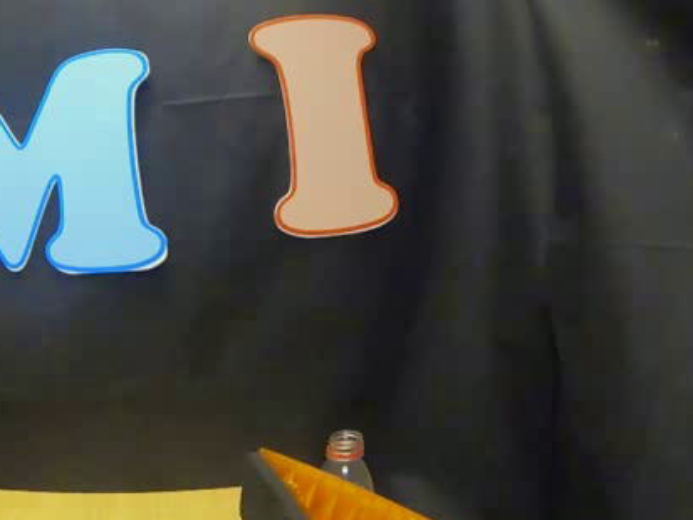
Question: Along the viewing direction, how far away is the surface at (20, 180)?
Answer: 560 mm.

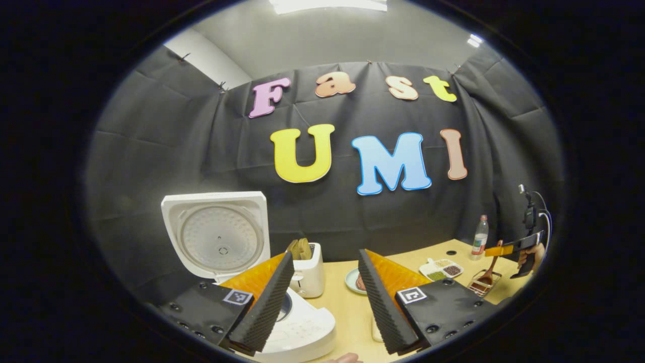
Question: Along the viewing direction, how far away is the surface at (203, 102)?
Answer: 769 mm.

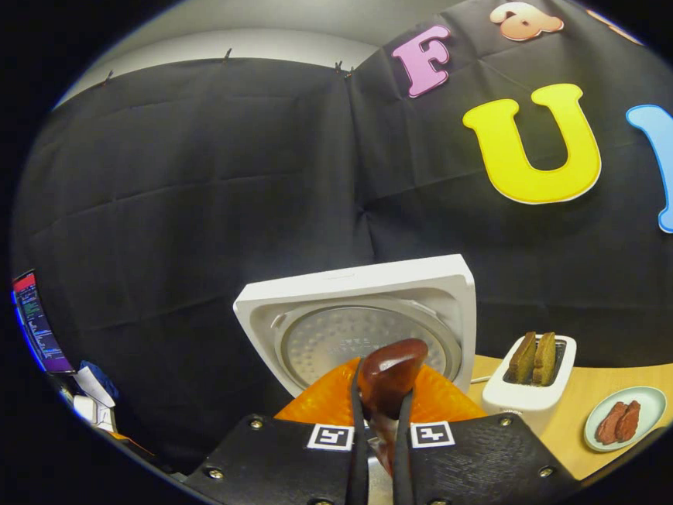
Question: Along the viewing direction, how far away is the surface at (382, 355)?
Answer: 101 mm.

